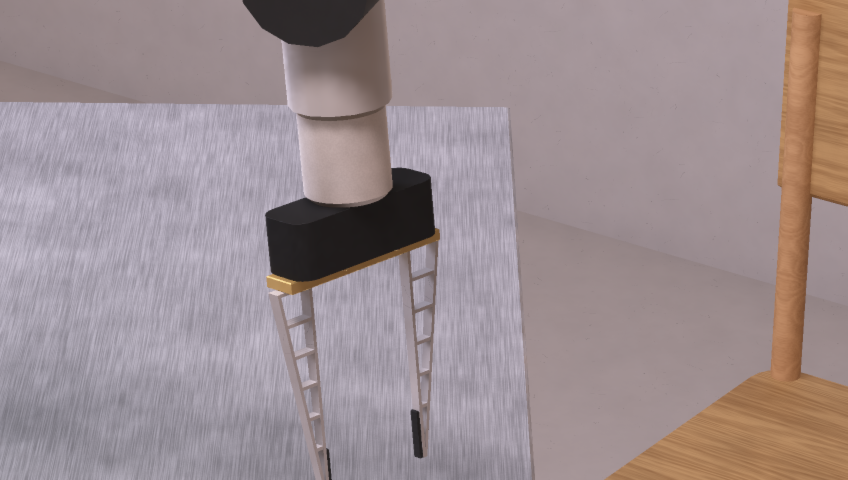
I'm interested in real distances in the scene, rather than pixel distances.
[request] Now find how far the spot at [325, 221] is from the spot at [542, 170]. Reply in plain English.
[reply] 2.98 meters or so.
[request] how far is it the spot at [361, 280] to the spot at [237, 231]
Reply in plain English.
[reply] That's roughly 0.11 meters.
[request] How far is the spot at [237, 231] from me, looking through this camera? Reply in plain English.
[reply] Approximately 2.14 meters.
